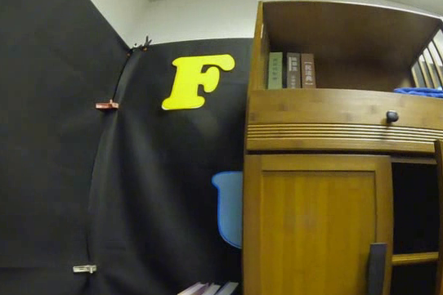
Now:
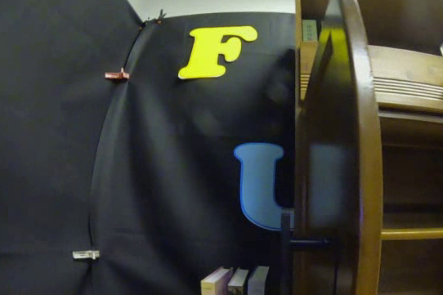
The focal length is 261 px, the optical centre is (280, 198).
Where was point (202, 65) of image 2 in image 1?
[183, 96]
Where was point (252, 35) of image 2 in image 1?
[229, 64]
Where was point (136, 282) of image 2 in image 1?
[128, 292]
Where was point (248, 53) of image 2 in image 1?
[225, 83]
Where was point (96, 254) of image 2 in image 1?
[93, 268]
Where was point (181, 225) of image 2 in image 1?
[167, 243]
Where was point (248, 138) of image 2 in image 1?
[225, 166]
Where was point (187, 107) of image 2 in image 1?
[171, 136]
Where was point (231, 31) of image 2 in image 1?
[210, 60]
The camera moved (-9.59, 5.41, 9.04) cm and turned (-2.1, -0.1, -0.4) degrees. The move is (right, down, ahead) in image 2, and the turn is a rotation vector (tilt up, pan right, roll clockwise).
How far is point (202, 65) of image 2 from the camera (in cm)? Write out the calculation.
In image 1: (183, 96)
Lens distortion: too large to triangulate
Estimated depth ≈ 82.6 cm
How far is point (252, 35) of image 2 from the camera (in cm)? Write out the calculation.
In image 1: (229, 64)
Lens distortion: too large to triangulate
Estimated depth ≈ 86.1 cm
